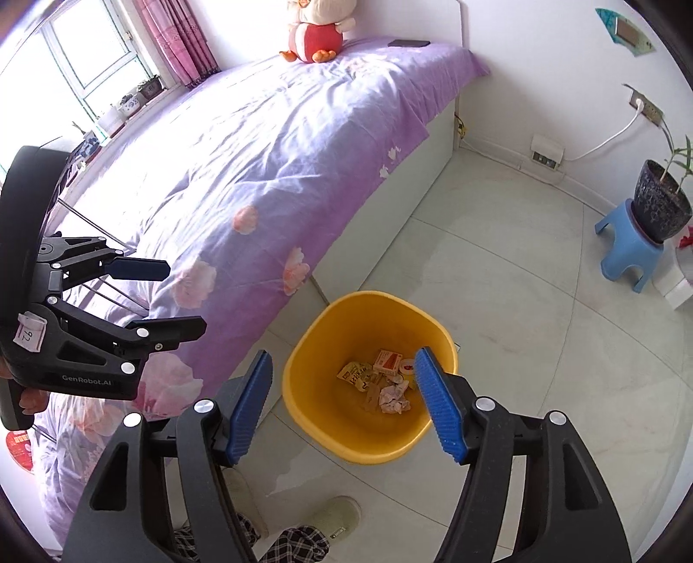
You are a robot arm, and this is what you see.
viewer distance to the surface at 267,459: 616 mm
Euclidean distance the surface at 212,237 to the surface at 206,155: 371 mm
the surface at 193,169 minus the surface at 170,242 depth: 158 mm
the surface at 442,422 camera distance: 86 mm
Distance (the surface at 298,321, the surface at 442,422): 562 mm
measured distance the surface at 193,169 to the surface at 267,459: 801 mm
